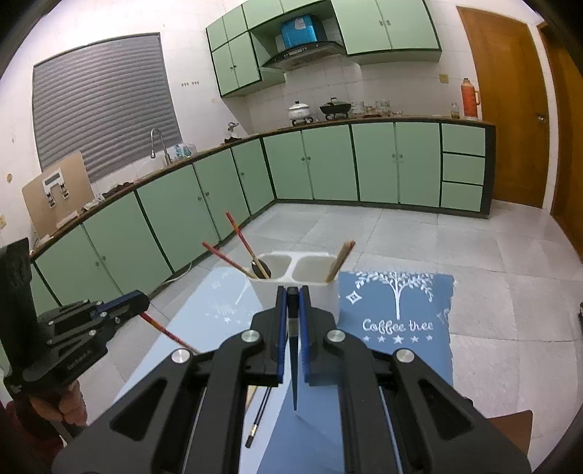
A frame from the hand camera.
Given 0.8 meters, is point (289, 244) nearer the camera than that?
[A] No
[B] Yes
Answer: A
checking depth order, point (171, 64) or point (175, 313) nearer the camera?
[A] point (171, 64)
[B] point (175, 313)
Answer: B
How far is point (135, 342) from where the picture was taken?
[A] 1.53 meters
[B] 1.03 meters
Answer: B
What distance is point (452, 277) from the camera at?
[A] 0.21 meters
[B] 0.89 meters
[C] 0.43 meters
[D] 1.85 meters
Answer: C
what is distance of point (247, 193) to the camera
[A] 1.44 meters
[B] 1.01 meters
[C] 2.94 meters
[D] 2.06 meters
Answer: D
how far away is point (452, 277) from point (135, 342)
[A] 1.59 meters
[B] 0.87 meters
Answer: A
